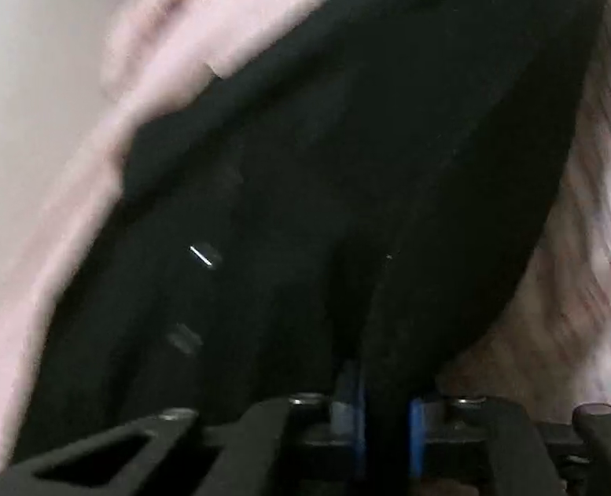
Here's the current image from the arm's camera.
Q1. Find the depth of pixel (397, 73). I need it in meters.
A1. Somewhere near 0.266 m.

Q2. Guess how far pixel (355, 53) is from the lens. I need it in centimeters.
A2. Around 30.8 cm.

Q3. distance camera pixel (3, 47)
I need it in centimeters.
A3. Its depth is about 222.6 cm.

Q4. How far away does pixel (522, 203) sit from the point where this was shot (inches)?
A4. Approximately 5.5 in.

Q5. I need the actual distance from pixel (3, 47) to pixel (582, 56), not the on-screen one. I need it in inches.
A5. 103.8 in

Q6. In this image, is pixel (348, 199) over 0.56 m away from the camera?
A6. no

